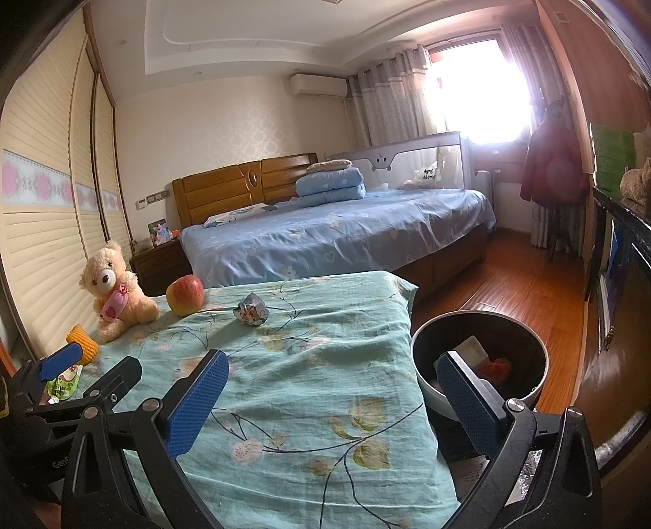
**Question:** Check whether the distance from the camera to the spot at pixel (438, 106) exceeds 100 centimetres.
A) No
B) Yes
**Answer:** B

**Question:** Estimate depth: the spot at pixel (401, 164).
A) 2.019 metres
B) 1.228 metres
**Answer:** A

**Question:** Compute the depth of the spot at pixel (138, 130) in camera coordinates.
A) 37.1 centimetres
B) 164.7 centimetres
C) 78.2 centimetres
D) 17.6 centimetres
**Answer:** B

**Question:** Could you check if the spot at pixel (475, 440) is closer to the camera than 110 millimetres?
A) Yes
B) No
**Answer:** A

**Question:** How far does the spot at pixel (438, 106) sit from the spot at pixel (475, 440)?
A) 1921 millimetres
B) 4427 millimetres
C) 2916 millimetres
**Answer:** C

